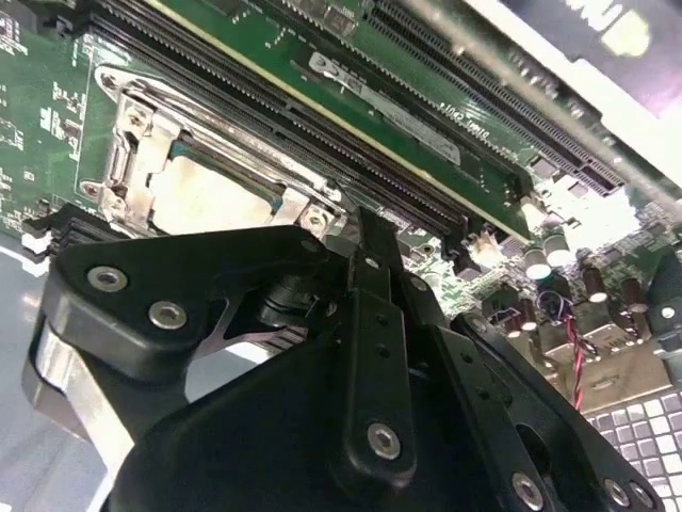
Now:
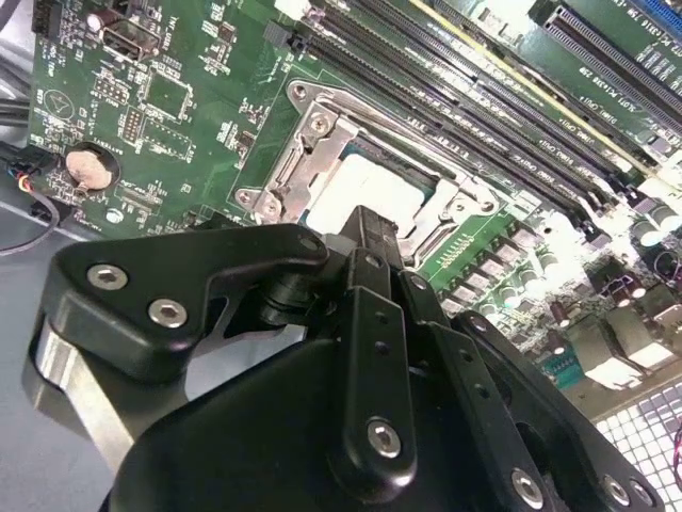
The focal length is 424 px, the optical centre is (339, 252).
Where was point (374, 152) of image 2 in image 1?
[207, 153]
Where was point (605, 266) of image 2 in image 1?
[496, 292]
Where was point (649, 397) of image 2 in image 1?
hidden
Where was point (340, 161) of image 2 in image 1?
[170, 162]
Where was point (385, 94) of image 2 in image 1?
[204, 88]
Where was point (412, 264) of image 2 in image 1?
hidden
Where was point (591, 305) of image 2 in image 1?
hidden
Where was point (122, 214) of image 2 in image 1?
out of view
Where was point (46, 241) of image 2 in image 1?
out of view
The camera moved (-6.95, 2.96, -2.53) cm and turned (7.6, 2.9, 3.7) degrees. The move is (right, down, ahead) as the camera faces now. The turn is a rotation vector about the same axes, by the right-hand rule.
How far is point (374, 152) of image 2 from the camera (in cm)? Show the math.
In image 1: (207, 153)
Lens distortion: small
Corrected for the turn = (207, 153) rotated by (-7.6, -2.9, -3.7) degrees = (182, 219)
Parallax in x = 182 - 374 = -192 px
Pixels from centre = 182 - 339 = -157 px
Depth = (focal length * move right - pixels from centre * move ahead) / parallax = (424 * (-6.95) - (-157) * (-2.53)) / (-192) = (-2946.8 - 397.21) / (-192) = -3344.01 / (-192) = 17.4 cm
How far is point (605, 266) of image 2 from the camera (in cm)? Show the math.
In image 1: (496, 292)
Lens distortion: small
Corrected for the turn = (496, 292) rotated by (-7.6, -2.9, -3.7) degrees = (479, 339)
Parallax in x = 479 - 605 = -126 px
Pixels from centre = 479 - 339 = 140 px
Depth = (focal length * move right - pixels from centre * move ahead) / parallax = (424 * (-6.95) - 140 * (-2.53)) / (-126) = (-2946.8 - (-354.2)) / (-126) = -2592.6 / (-126) = 20.6 cm
